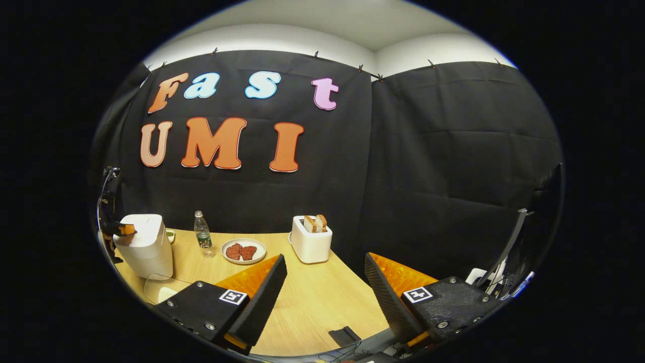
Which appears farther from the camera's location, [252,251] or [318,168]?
[318,168]

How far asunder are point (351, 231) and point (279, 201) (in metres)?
0.586

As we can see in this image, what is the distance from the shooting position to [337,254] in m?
1.119

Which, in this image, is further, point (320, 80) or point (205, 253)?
point (320, 80)

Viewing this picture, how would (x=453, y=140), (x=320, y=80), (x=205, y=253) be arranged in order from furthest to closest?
(x=320, y=80) → (x=453, y=140) → (x=205, y=253)

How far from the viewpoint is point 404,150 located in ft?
2.781

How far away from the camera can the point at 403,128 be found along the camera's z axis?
2.812ft

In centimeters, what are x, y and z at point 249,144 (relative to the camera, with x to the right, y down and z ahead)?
(-41.6, -24.7, 78.2)

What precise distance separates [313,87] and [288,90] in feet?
0.531

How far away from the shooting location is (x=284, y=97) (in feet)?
2.644

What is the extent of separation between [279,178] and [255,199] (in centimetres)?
19.8

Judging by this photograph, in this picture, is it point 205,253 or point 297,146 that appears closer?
point 205,253

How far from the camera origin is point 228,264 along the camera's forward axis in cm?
47.9

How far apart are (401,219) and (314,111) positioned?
886mm

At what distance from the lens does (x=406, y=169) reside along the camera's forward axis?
83.1 cm

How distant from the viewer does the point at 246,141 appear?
2.534ft

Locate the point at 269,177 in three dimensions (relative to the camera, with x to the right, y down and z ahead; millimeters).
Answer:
(-314, -45, 865)

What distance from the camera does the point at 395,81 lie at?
87.8 centimetres

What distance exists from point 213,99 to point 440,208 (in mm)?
1383

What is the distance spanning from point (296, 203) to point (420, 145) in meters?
0.816

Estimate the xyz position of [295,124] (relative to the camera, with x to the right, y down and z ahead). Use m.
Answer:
(-0.177, -0.393, 0.869)

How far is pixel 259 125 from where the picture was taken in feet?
2.567

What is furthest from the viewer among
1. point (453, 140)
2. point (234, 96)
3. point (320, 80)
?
point (320, 80)
